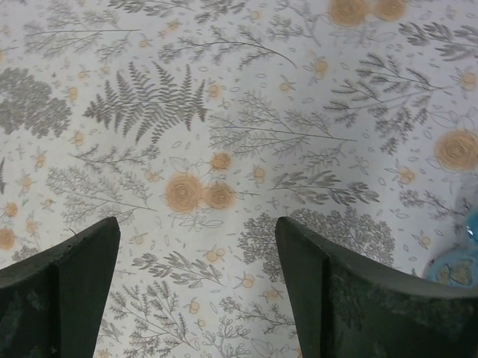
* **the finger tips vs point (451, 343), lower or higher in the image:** higher
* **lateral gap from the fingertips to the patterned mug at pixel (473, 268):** 8.6 in right
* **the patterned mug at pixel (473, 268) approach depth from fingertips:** 1.1 in
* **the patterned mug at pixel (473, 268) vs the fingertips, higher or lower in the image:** lower
